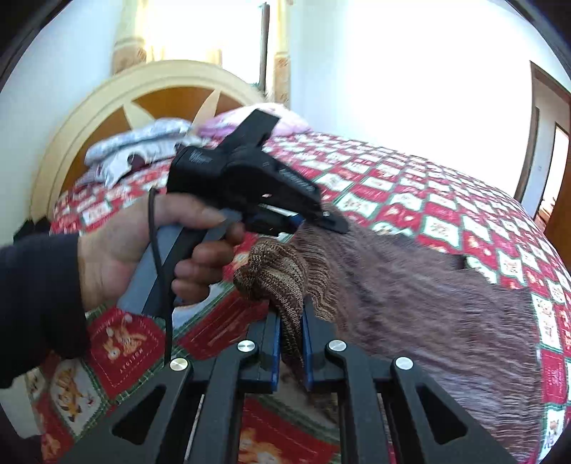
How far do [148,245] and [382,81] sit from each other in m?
2.306

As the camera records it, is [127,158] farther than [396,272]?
Yes

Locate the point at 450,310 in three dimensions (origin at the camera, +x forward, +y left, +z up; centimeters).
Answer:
(17.9, -17.3, -7.0)

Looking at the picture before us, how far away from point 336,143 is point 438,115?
1.350 m

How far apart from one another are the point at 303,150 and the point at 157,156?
1.944 feet

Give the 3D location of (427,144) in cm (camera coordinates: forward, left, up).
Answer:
(158.8, -130.6, 95.5)

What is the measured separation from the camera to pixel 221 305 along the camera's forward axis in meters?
0.208

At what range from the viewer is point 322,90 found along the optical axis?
1.839 m

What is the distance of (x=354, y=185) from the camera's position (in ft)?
1.700

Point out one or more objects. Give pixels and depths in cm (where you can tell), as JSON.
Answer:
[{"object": "curved wooden headboard", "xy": [107, 107]}, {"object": "brown marled knit garment", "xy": [428, 303], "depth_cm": 19.0}]

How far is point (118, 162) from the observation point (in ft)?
1.827

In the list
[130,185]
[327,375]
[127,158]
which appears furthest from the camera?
[127,158]

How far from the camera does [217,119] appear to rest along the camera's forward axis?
3.653 ft

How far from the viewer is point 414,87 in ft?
4.516

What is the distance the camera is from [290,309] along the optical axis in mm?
101

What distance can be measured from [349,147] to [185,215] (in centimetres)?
102.2

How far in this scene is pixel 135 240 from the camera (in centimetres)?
12.8

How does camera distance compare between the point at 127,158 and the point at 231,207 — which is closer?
the point at 231,207
